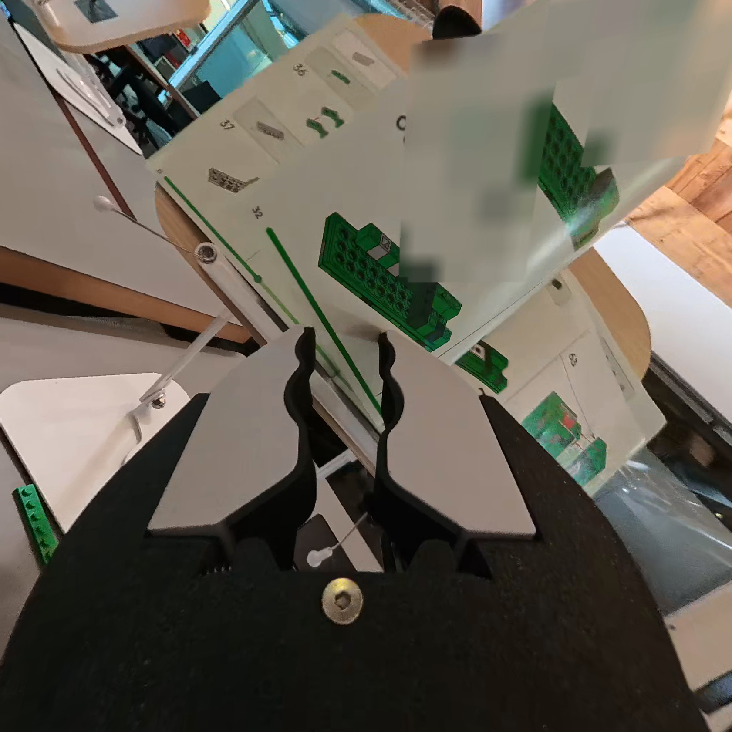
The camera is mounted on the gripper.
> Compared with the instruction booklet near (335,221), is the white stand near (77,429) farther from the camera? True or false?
True
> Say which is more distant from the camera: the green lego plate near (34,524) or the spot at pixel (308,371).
green lego plate near (34,524)
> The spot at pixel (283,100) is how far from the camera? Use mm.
228
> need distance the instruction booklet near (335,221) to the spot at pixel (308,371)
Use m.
0.077
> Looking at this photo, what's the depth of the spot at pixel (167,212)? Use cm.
22.1
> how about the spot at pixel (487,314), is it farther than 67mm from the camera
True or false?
True
